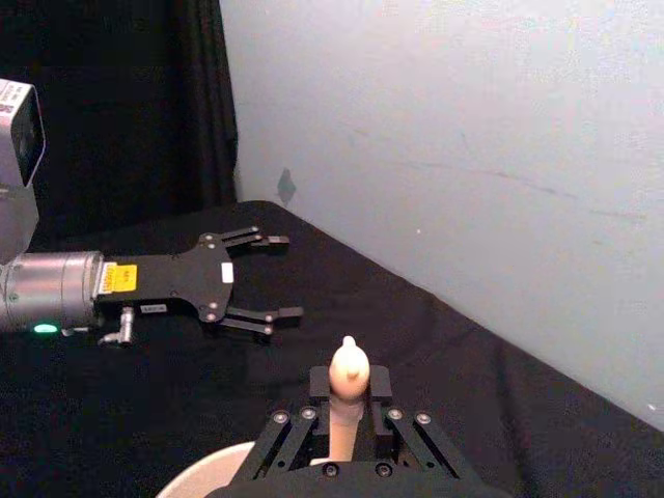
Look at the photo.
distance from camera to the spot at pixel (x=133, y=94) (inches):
31.7
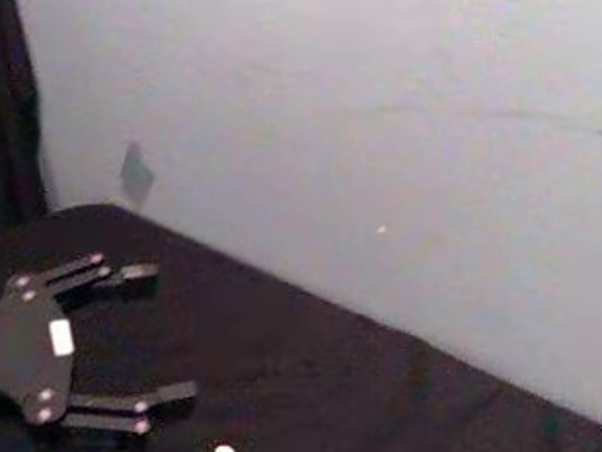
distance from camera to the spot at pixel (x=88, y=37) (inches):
31.0
